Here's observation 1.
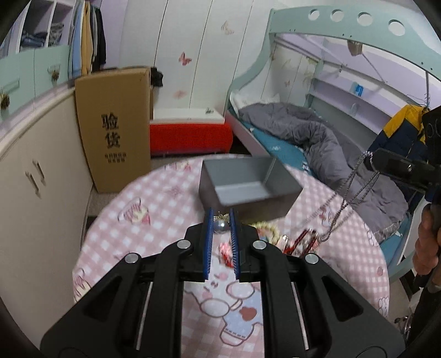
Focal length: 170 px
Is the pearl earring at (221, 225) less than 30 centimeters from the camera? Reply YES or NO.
YES
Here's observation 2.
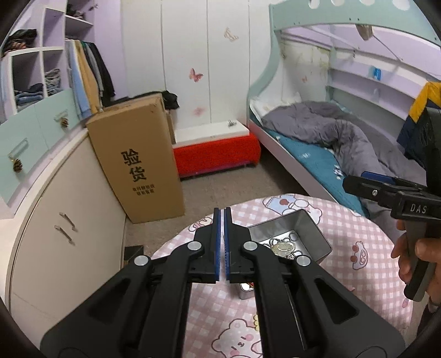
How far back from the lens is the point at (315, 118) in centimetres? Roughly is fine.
Approx. 122 centimeters
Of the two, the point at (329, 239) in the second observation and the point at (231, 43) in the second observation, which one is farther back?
The point at (231, 43) in the second observation
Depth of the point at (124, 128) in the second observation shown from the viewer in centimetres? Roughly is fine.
Approx. 76 centimeters
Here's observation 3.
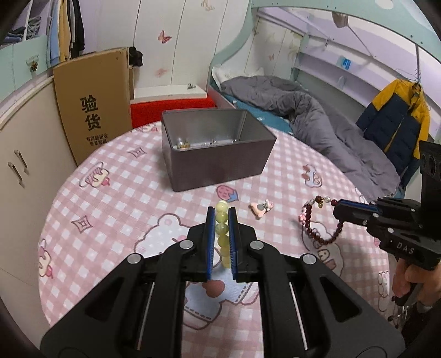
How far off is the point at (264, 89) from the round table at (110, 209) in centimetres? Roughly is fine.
Approx. 148 centimeters
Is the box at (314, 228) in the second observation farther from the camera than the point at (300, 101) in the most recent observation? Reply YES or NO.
NO
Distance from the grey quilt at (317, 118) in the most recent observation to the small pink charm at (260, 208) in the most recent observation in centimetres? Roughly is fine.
Approx. 89 centimeters
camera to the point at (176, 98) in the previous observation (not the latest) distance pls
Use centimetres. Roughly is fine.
Approx. 141 centimeters
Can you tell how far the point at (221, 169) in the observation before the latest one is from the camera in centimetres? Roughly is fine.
Approx. 155 centimeters
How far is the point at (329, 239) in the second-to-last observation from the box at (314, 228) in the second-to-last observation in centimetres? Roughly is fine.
Approx. 9 centimeters
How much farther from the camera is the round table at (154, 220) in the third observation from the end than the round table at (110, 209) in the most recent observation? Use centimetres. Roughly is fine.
6 centimeters
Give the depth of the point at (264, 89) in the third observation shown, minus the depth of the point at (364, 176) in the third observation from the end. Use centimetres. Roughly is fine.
47 centimeters
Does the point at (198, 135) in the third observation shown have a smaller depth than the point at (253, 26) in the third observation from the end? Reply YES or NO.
YES
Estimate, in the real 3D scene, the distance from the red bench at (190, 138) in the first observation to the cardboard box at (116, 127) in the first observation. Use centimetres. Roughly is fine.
Approx. 70 centimeters
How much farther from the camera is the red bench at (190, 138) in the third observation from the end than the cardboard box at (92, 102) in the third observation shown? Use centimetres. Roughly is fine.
75 centimeters
